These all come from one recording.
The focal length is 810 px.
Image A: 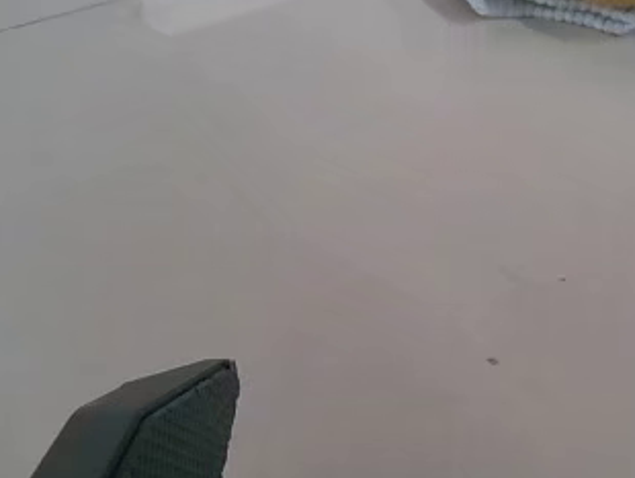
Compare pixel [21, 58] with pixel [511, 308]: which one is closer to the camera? Pixel [511, 308]
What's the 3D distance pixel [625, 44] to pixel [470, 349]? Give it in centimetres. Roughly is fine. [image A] Roughly 17 cm
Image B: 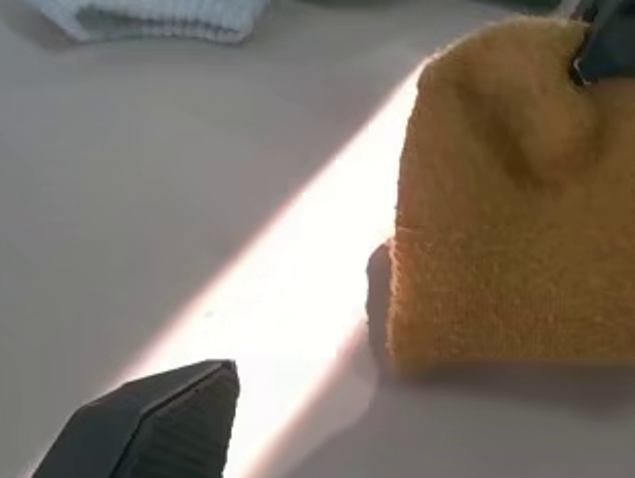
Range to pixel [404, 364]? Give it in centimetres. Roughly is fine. Roughly 21 cm
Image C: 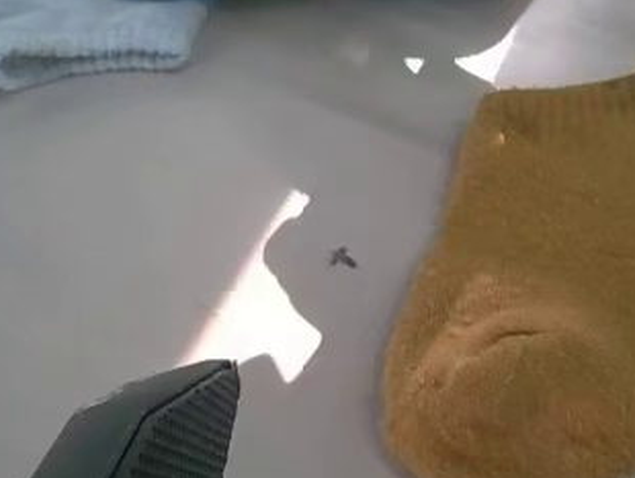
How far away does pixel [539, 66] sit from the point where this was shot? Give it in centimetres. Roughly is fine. Roughly 31 cm
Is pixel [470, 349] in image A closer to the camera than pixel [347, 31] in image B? Yes
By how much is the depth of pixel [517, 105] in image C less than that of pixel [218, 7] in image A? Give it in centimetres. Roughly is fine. 6 cm
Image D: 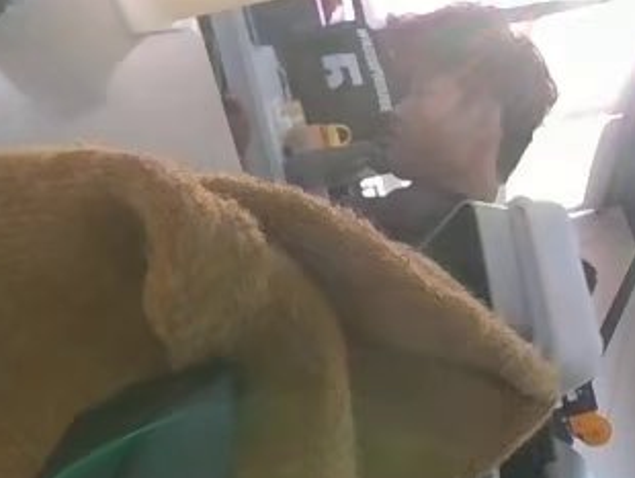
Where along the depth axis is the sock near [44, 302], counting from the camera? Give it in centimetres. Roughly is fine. Roughly 10 cm
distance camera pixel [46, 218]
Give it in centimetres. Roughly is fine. Roughly 9 cm
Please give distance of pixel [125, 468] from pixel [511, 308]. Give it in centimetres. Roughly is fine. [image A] Roughly 15 cm
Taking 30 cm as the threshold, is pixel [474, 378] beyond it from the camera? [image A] No
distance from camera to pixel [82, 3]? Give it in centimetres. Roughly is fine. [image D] Roughly 39 cm
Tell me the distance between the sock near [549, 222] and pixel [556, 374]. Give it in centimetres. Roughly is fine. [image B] Roughly 5 cm
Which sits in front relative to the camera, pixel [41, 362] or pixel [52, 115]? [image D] Pixel [41, 362]
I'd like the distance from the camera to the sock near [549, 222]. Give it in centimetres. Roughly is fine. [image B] Roughly 19 cm
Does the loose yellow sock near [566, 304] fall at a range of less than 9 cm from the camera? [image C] No
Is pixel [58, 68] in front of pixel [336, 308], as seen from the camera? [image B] No
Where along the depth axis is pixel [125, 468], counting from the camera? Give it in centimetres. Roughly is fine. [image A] Roughly 7 cm
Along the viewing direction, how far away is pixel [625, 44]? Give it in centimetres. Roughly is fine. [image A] Roughly 31 cm
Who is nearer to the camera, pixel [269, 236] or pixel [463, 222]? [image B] Pixel [463, 222]
